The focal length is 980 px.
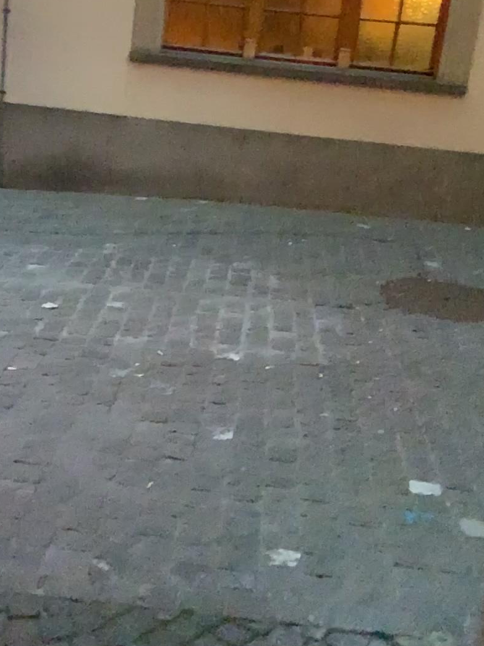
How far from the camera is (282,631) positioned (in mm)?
2333

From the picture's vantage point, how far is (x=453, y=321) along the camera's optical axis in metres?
5.01

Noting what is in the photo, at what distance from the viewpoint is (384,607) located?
97.0 inches

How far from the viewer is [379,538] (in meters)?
2.79

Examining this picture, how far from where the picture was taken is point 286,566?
8.55ft

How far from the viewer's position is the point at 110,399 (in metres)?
3.61

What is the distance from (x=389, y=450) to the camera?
339cm

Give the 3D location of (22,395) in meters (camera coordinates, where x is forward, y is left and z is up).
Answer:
(3.55, 0.80, -0.26)

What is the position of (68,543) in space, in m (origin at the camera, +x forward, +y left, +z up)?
(2.60, 0.46, -0.58)

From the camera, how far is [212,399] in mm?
3708

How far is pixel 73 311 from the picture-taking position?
182 inches
